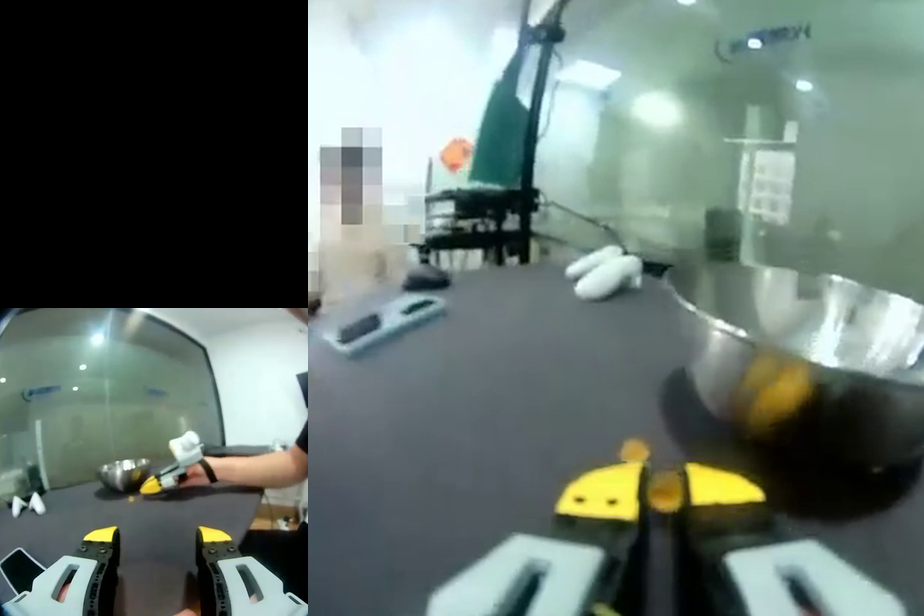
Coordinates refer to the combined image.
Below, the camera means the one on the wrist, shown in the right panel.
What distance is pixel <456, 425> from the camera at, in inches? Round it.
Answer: ~7 in
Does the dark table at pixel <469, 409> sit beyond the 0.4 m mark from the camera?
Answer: no
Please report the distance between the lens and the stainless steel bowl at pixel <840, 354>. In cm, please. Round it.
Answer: ~18 cm
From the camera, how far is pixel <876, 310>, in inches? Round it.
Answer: ~7 in
